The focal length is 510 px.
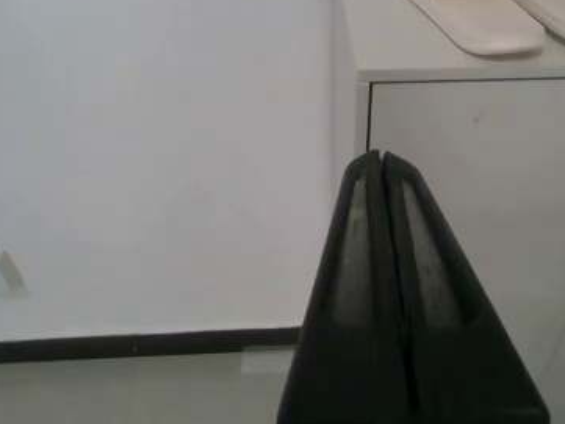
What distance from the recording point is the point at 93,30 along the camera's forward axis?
547 mm

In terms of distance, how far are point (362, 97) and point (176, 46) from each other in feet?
1.028

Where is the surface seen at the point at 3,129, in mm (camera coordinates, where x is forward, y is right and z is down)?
(626, -322, -98)

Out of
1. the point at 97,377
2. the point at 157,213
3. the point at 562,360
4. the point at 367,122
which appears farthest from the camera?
the point at 97,377

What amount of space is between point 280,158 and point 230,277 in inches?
9.26

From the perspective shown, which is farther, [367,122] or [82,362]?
[82,362]

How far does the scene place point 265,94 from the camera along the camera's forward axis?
588mm

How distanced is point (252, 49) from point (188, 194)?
222mm

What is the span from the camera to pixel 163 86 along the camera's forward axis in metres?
0.586

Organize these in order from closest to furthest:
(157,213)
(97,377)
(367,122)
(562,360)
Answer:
(367,122), (562,360), (157,213), (97,377)

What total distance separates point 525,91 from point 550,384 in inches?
16.22

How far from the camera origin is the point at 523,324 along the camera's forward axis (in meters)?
0.492

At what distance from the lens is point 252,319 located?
86.4 centimetres

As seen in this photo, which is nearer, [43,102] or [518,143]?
[518,143]

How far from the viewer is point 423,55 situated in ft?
1.022

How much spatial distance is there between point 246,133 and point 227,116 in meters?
0.032

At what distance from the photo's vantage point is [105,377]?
894 millimetres

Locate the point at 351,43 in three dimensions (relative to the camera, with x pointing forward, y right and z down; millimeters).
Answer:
(330, 46, -112)

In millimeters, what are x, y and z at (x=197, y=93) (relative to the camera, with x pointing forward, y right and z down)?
(590, -95, -137)

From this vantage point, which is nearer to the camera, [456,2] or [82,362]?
[456,2]

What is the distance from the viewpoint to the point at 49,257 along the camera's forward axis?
0.764m

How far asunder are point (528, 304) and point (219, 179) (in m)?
0.396

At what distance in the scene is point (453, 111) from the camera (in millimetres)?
319
